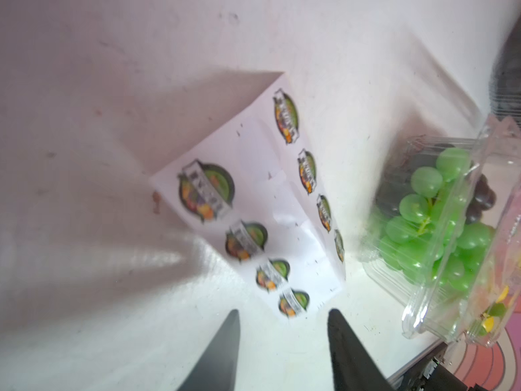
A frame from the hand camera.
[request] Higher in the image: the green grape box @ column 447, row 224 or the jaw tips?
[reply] In the image, the green grape box @ column 447, row 224 appears higher than the jaw tips.
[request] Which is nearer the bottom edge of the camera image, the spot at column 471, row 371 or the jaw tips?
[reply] The spot at column 471, row 371 is nearer the bottom of the camera image than the jaw tips.
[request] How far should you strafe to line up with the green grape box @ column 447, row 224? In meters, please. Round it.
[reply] Close to 0.10 meters to the right.
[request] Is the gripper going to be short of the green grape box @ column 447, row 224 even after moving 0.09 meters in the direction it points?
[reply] nope
